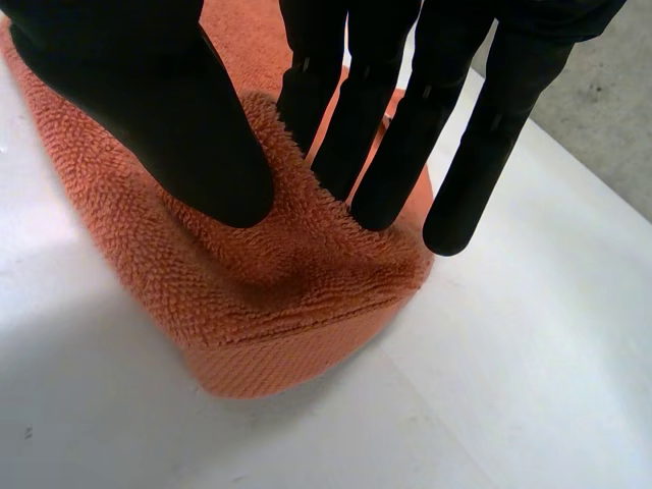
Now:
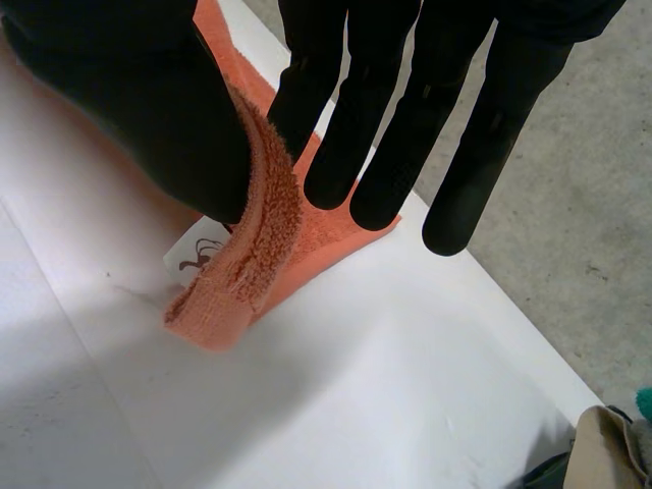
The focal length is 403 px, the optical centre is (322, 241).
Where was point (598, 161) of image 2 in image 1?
out of view
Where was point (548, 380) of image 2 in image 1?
out of view
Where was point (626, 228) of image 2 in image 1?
out of view
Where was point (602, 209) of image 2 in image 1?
out of view
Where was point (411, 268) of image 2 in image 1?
[550, 195]
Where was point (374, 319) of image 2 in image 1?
[535, 246]
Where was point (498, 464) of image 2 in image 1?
out of view
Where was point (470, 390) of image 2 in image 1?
[641, 314]
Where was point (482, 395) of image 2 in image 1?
out of view
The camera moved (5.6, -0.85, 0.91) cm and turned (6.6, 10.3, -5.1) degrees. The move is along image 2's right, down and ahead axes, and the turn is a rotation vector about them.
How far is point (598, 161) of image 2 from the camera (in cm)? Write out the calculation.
Same point in image 1: out of view, so can't triangulate
Depth by eye ≈ 50.4 cm
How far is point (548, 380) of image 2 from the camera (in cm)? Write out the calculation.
Same point in image 1: out of view, so can't triangulate
Depth by eye ≈ 44.3 cm
